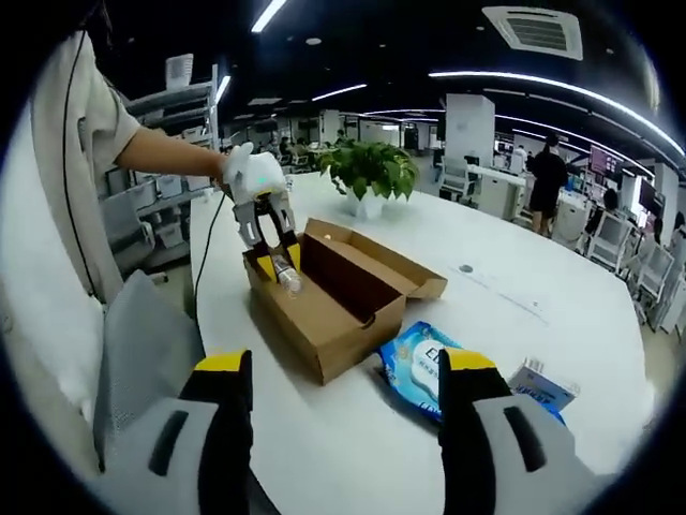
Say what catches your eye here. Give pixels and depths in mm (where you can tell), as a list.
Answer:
- round white table (515, 310): 375 mm
- bottle (286, 274): 323 mm
- brown cardboard shoe box (331, 295): 452 mm
- potted green plant (371, 173): 732 mm
- small white-and-blue carton (547, 383)

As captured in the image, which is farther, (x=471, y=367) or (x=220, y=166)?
(x=220, y=166)

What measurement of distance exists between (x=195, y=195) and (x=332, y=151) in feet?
5.748

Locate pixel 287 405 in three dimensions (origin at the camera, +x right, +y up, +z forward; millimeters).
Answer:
(-75, -204, 247)

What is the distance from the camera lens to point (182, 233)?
7.008ft

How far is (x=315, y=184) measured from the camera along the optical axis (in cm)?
147.9

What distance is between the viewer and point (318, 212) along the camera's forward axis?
0.913m

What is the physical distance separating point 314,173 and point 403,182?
133.9 centimetres

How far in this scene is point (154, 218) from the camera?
201.6cm

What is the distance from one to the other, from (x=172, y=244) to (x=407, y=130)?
19.631 feet

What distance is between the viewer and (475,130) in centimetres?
413.6

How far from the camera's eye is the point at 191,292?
164.6 cm

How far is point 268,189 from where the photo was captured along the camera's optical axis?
0.269 metres

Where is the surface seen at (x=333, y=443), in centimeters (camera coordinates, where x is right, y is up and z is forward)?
(-1.2, -22.8, 19.9)

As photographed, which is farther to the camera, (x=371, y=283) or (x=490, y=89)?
(x=490, y=89)

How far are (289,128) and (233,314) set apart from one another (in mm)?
6868

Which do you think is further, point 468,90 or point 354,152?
point 468,90

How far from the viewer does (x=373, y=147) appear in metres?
0.695
